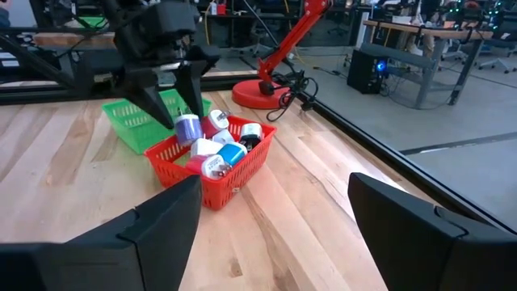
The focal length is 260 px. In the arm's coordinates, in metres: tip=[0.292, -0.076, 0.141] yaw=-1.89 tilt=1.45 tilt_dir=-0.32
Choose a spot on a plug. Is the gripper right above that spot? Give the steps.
Plug: at (187, 128)
Where the gripper would land: below the image
Error right in the image ≈ -0.101 m
Error up in the image ≈ 0.220 m
Image right, in the arm's axes = (cos(yaw), sin(yaw)) = (cos(-1.89), sin(-1.89)) = (-0.314, -0.949)
Image up, in the arm's axes = (-sin(yaw), cos(yaw)) = (0.949, -0.314)
Move = error right · image right + error up · image up = -0.101 · (-0.314, -0.949) + 0.220 · (0.949, -0.314) = (0.240, 0.027) m
Target = tip + move = (0.292, -0.076) + (0.240, 0.027) = (0.532, -0.049) m
Length of the move = √(0.240² + 0.027²) = 0.242 m
Lined up (within 0.02 m)? 0.242 ≥ 0.02, so no
